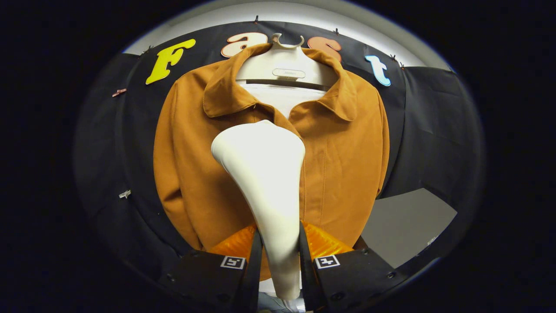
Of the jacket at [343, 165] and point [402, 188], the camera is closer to the jacket at [343, 165].
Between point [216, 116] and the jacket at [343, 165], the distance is 185 millimeters.
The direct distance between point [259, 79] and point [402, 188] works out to 1182 millimeters.
